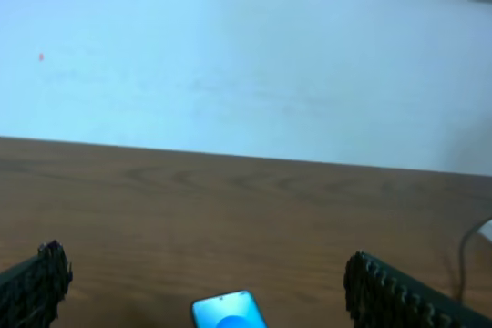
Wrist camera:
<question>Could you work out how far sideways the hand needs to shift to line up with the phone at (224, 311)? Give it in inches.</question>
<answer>Right 0.8 inches</answer>
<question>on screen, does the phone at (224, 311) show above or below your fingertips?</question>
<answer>Below</answer>
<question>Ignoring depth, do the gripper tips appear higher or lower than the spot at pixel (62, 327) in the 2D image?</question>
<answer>Higher</answer>
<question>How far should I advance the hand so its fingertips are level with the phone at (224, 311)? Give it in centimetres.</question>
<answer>About 15.7 centimetres</answer>
